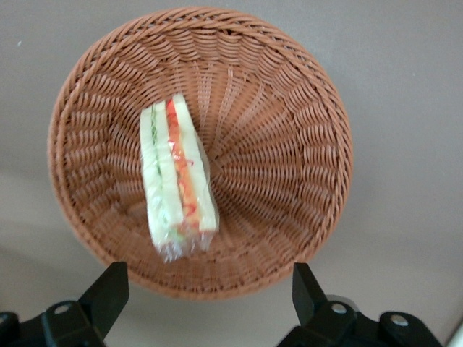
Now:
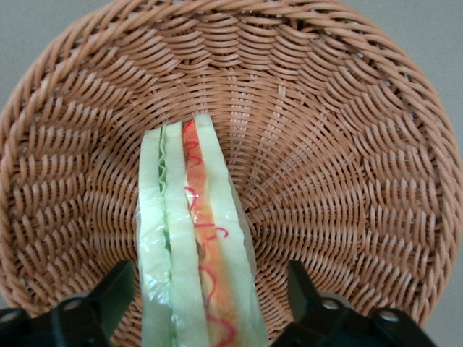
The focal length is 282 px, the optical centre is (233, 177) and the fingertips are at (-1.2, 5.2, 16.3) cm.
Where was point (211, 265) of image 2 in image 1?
[183, 179]
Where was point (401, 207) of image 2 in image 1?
[318, 145]
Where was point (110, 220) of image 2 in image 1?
[126, 173]
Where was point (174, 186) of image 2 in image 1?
[162, 140]
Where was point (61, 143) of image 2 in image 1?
[89, 122]
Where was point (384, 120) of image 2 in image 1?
[296, 86]
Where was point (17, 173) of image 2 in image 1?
[66, 142]
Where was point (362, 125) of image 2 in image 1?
[286, 91]
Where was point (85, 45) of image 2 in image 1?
[99, 58]
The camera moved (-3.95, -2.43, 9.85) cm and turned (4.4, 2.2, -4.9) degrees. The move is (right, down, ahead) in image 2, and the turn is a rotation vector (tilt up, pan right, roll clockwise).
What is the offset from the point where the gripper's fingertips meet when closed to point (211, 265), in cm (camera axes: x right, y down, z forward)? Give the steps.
Same point in image 1: (183, 179)
Lens distortion: small
Corrected for the turn = (183, 179) rotated by (-4.4, -2.2, 4.9) degrees = (171, 196)
Shift in y = 196 - 265 = -69 px
Pixels from centre = 196 - 177 = 19 px
Depth = (focal length * move down - pixels from centre * move ahead) / shift = (282 * (-2.43) - 19 * 9.85) / (-69) = (-685.26 - 187.15) / (-69) = -872.41 / (-69) = 12.6 cm
Right of the camera = (x - centre x) * depth / focal length = (211 - 233) * 12.6 / 282 = -1.0 cm
Down from the camera = (y - centre y) * depth / focal length = (265 - 177) * 12.6 / 282 = 3.9 cm
Offset = (right, down, depth) - fingertips = (-1.0, 3.9, 12.6) - (-1.2, 5.2, 16.3) = (0.2, -1.3, -3.7) cm
Between the fingers? no
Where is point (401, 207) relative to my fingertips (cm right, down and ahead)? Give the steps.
Same point in image 1: (318, 145)
Lens distortion: small
Corrected for the turn = (318, 145) rotated by (-4.4, -2.2, 4.9) degrees = (307, 174)
Shift in x = 307 - 401 = -94 px
Pixels from centre = 307 - 233 = 74 px
Depth = (focal length * move right - pixels from centre * move ahead) / shift = (282 * (-3.95) - 74 * 9.85) / (-94) = (-1113.9 - 728.9) / (-94) = -1842.8 / (-94) = 19.6 cm
Right of the camera = (x - centre x) * depth / focal length = (401 - 233) * 19.6 / 282 = 11.7 cm
Down from the camera = (y - centre y) * depth / focal length = (207 - 177) * 19.6 / 282 = 2.1 cm
Offset = (right, down, depth) - fingertips = (11.7, 2.1, 19.6) - (-1.2, 5.2, 16.3) = (12.9, -3.1, 3.3) cm
Between the fingers? no
